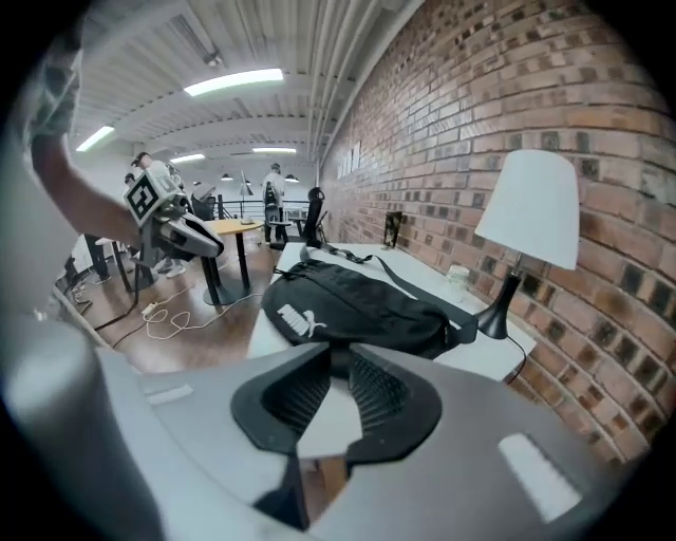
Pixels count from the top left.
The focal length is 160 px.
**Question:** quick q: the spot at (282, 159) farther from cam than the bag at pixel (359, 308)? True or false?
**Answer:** true

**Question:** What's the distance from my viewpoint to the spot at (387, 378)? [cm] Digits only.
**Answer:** 6.8

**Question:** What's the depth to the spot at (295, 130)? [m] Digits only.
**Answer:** 2.967

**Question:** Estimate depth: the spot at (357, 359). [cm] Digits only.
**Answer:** 9.2

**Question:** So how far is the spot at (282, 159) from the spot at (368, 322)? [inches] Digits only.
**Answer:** 200.9

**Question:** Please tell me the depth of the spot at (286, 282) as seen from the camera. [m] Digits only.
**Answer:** 0.346

